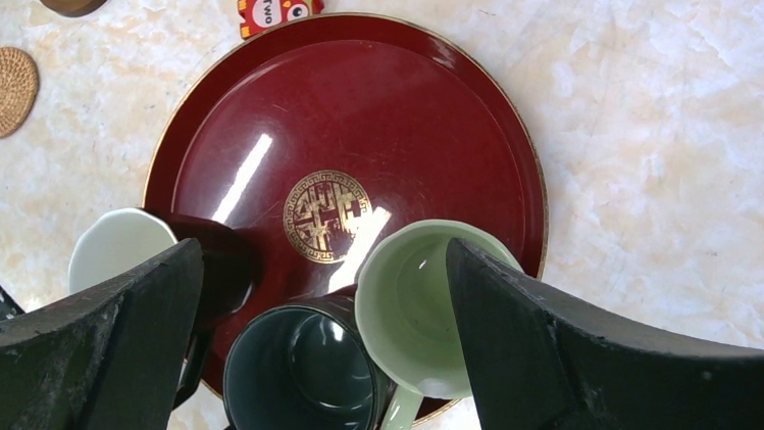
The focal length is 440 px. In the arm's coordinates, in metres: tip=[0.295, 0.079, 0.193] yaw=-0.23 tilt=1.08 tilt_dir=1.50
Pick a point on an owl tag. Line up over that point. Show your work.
Owl tag: pixel (281, 1)
Where the gripper would land: (373, 256)
Offset right in the picture ≈ -0.086 m
Offset up in the picture ≈ 0.207 m
Picture right, in the arm's axes = (cos(yaw), sin(yaw)) = (cos(-0.23), sin(-0.23)) = (0.974, -0.228)
Picture up, in the arm's axes = (-sin(yaw), cos(yaw)) = (0.228, 0.974)
Move = offset right × picture right + offset up × picture up = -0.086 × (0.974, -0.228) + 0.207 × (0.228, 0.974) = (-0.037, 0.221) m
Target = tip + move = (0.295, 0.079) + (-0.037, 0.221) = (0.258, 0.300) m
Distance to move = √((-0.037)² + 0.221²) = 0.224 m
Lined up already (within 0.02 m)? 0.224 ≥ 0.02, so no
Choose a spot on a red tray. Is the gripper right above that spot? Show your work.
Red tray: pixel (362, 114)
Where the gripper would land: (373, 256)
Offset right in the picture ≈ -0.024 m
Offset up in the picture ≈ 0.110 m
Picture right, in the arm's axes = (cos(yaw), sin(yaw)) = (cos(-0.23), sin(-0.23)) = (0.974, -0.228)
Picture up, in the arm's axes = (-sin(yaw), cos(yaw)) = (0.228, 0.974)
Move = offset right × picture right + offset up × picture up = -0.024 × (0.974, -0.228) + 0.110 × (0.228, 0.974) = (0.002, 0.113) m
Target = tip + move = (0.295, 0.079) + (0.002, 0.113) = (0.297, 0.192) m
Distance to move = √(0.002² + 0.113²) = 0.113 m
Lined up (within 0.02 m)? 0.113 ≥ 0.02, so no
